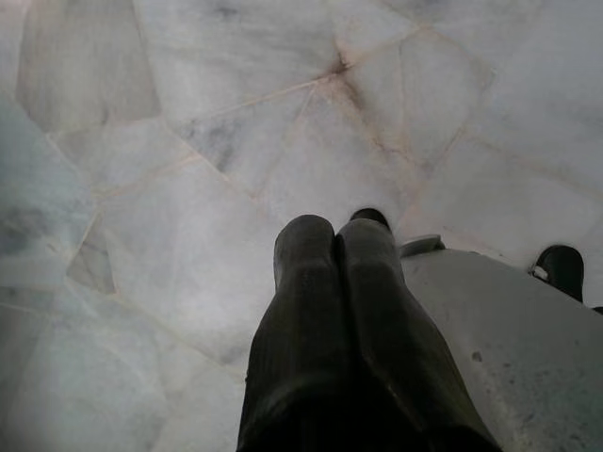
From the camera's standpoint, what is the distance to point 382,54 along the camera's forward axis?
2.012 ft

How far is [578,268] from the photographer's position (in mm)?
597

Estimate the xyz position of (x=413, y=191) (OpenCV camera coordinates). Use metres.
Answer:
(0.174, -0.053, 0.621)

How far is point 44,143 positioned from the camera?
681 millimetres

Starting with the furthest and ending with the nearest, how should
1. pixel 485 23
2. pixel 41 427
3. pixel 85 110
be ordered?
pixel 41 427 → pixel 85 110 → pixel 485 23

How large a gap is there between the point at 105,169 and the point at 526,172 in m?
0.700

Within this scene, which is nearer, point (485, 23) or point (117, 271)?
point (485, 23)

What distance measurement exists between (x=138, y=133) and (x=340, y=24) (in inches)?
15.09

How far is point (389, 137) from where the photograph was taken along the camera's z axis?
619 mm

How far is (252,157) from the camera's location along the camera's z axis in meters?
0.642

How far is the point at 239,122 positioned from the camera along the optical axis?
640 millimetres

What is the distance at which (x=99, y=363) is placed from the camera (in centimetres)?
70.7

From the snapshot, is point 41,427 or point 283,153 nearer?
point 283,153

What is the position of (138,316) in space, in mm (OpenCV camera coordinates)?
(-296, 165, 689)

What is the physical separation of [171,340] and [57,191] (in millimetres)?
334

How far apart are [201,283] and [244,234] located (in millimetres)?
117

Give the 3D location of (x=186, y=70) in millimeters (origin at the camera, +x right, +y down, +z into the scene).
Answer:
(-198, -258, 644)

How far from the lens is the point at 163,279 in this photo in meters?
0.677

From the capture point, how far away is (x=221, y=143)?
2.119 feet

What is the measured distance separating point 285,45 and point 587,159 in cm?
50.9

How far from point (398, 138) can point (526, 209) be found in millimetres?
232

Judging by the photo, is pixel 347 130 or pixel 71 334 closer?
pixel 347 130

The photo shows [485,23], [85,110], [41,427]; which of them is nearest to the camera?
[485,23]
